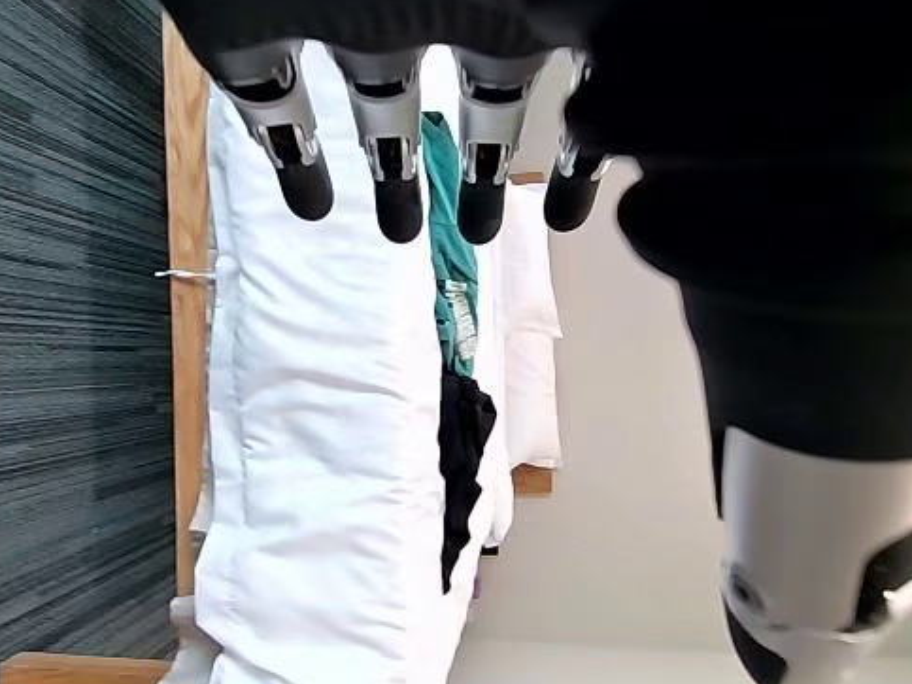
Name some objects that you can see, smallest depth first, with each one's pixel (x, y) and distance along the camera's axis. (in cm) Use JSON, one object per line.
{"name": "teal shirt", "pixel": [454, 259], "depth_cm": 82.6}
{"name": "black cloth", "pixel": [467, 412], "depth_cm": 84.2}

